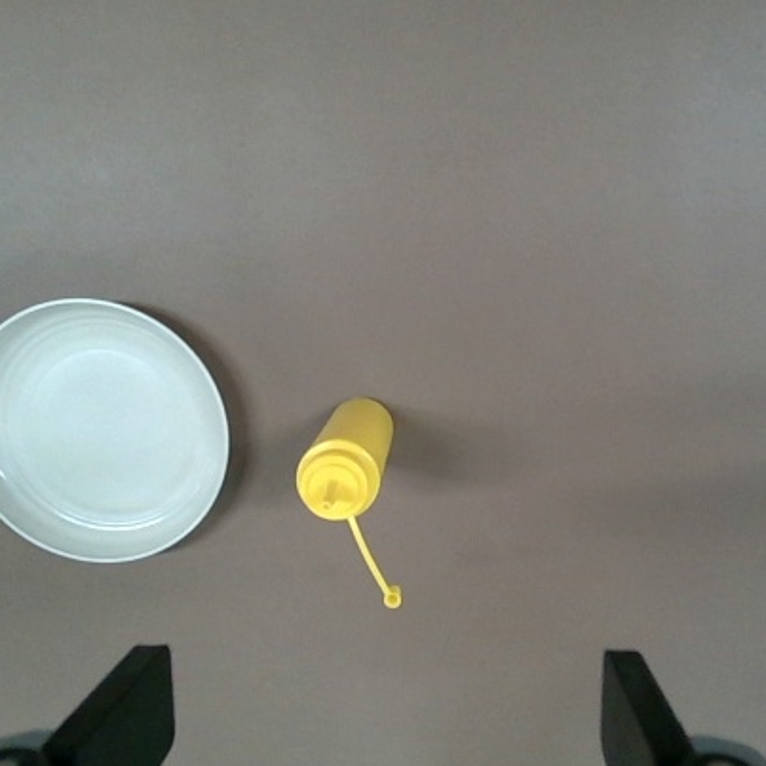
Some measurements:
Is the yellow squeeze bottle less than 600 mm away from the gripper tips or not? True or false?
true
